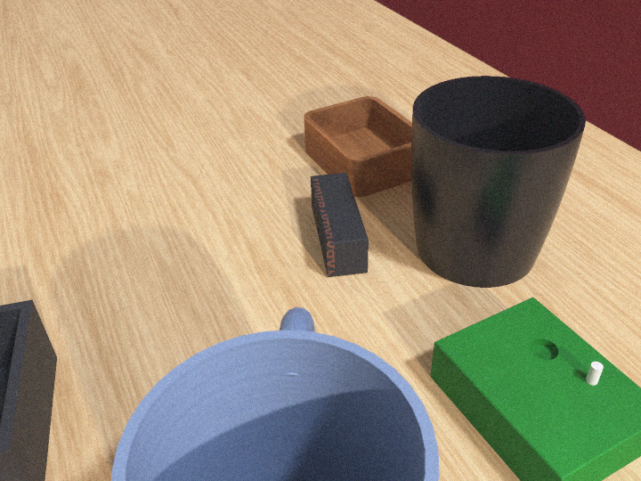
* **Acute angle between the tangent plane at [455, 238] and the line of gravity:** 7°
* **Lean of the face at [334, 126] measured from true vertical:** 0°
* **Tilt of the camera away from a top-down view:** 52°
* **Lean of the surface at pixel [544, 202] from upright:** 4°
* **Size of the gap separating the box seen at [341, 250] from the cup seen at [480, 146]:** 27 millimeters
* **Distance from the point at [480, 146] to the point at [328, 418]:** 207 millimeters
